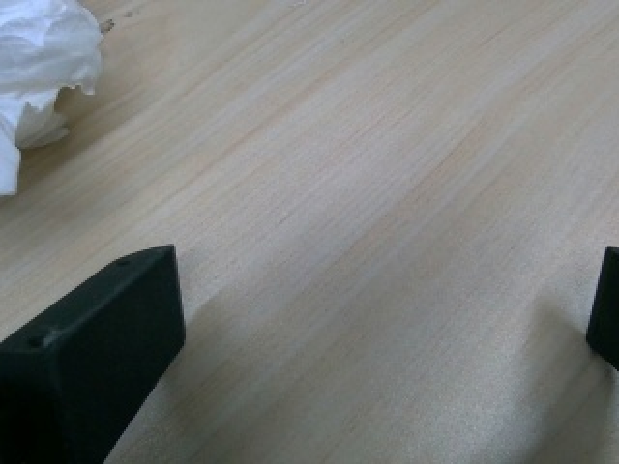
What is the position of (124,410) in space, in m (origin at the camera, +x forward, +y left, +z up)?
(0.070, 0.030, -0.029)

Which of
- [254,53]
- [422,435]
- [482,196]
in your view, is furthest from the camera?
[254,53]

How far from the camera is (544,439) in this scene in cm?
8.7

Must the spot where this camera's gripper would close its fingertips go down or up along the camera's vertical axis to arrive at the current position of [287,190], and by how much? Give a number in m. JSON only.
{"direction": "up", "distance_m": 0.019}

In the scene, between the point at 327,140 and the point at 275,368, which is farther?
the point at 327,140

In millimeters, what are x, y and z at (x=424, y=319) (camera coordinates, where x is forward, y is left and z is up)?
(100, -28, -22)

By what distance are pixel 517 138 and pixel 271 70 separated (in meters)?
0.081

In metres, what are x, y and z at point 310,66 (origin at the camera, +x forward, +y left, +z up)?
(0.139, -0.001, 0.055)

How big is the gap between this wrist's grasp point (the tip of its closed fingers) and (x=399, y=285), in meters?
0.010

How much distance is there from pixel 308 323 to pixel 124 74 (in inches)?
4.11

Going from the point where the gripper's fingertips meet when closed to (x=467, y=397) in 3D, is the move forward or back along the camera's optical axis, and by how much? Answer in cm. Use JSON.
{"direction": "back", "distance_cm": 2.0}

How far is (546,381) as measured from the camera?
92 millimetres

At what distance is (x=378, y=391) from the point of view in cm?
9.4

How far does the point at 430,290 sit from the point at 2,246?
0.373 feet

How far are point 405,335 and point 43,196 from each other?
0.107 metres

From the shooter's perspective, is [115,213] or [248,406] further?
[115,213]

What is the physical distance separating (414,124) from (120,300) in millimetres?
95

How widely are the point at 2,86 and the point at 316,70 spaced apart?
83 millimetres

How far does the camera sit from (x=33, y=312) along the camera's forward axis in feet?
0.360

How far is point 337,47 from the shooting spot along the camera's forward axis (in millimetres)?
143

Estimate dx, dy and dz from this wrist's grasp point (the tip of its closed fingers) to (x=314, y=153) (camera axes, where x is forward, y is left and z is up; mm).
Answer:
(12, 19, 31)

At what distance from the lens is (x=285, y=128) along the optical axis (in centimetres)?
12.9

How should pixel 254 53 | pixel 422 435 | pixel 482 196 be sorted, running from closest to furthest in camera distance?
1. pixel 422 435
2. pixel 482 196
3. pixel 254 53

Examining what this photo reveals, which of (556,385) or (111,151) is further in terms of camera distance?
(111,151)

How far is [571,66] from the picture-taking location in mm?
132

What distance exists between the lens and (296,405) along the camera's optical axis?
3.73 inches

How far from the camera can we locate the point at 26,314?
0.110 metres
